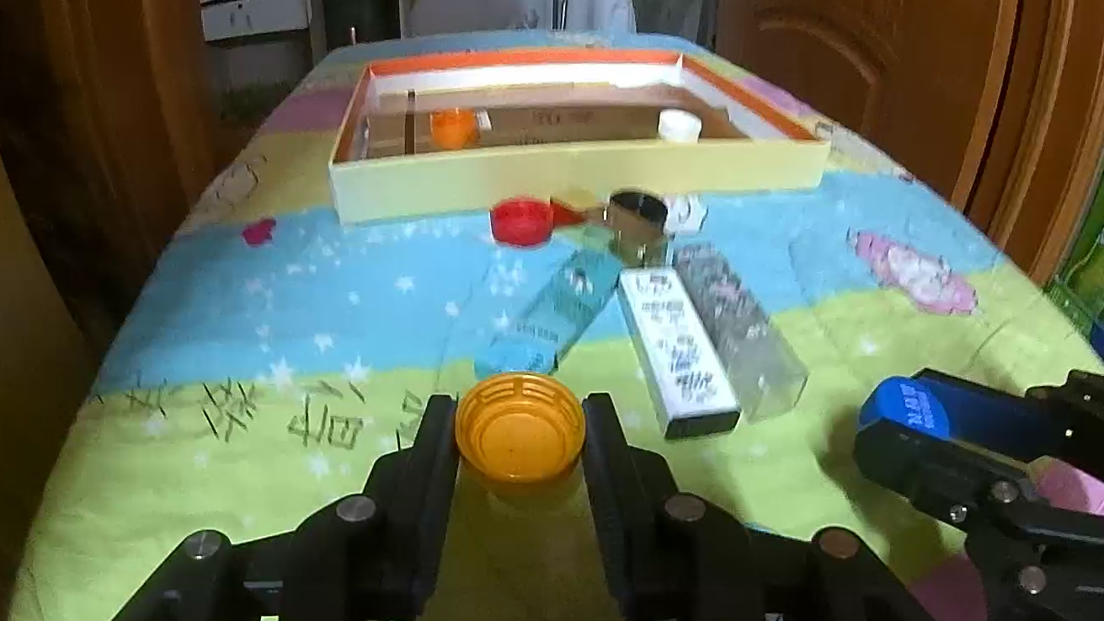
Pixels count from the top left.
[request] Does the orange cap at pixel [516, 425] fail to be nearer the camera than the white cap at pixel [680, 125]?
[reply] no
[request] If someone viewed this photo upside down, would the orange cap at pixel [516, 425] look higher than the white cap at pixel [680, 125] to them?
[reply] yes
[request] Trimming the image from the top edge downward, which of the white cap at pixel [680, 125] or the orange cap at pixel [516, 425] stays visible longer?
[reply] the orange cap
[request] With equal real widths, which would appear wider in the image: the white cap at pixel [680, 125] or the orange cap at pixel [516, 425]?
[reply] the orange cap
